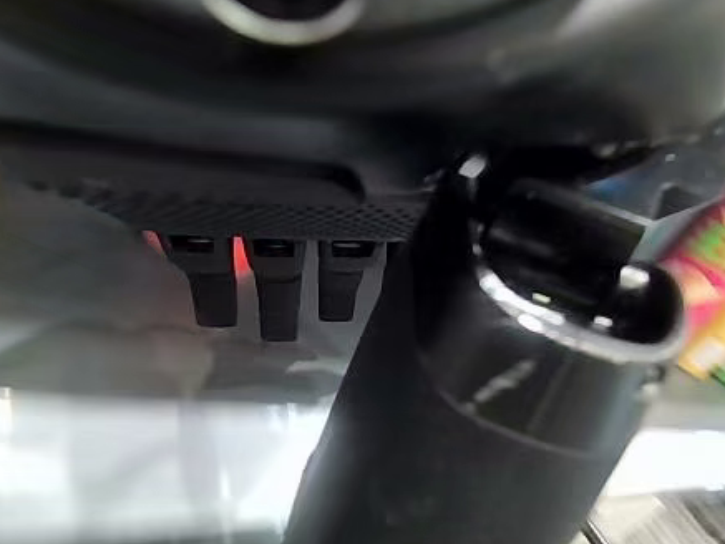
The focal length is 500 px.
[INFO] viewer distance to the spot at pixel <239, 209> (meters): 0.08
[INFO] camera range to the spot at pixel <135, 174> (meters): 0.06
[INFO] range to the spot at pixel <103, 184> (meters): 0.07
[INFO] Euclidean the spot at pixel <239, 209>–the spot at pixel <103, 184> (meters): 0.02
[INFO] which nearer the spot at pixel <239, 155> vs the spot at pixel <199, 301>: spot at pixel <239, 155>
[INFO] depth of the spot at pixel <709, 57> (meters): 0.05
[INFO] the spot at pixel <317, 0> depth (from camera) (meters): 0.05
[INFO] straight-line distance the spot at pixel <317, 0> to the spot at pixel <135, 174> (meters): 0.03
